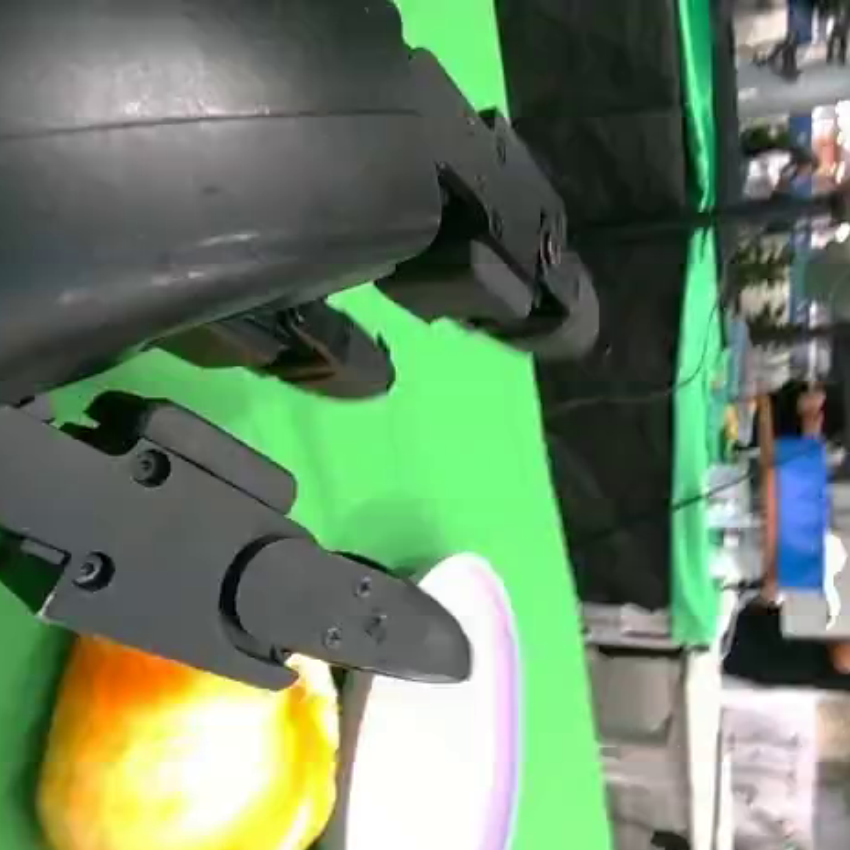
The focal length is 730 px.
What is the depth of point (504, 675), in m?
0.423
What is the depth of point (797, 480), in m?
1.156
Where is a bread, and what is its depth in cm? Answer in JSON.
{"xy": [180, 772], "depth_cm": 16.0}
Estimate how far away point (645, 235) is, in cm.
90.5
